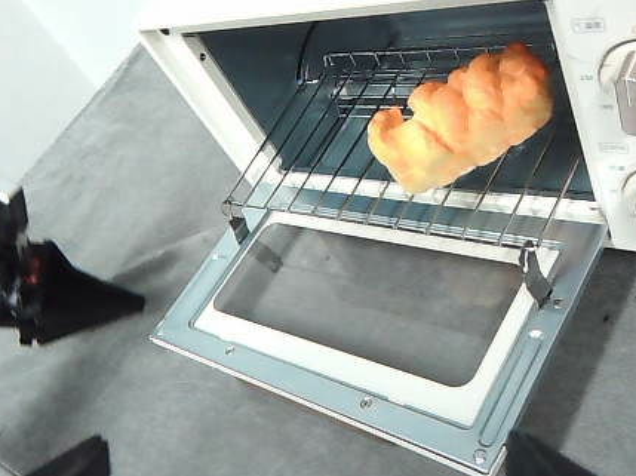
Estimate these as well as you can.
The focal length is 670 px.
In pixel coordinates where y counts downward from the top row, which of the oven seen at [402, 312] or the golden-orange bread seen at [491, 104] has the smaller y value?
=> The golden-orange bread.
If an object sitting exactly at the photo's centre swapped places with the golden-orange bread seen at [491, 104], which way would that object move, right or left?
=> Right.
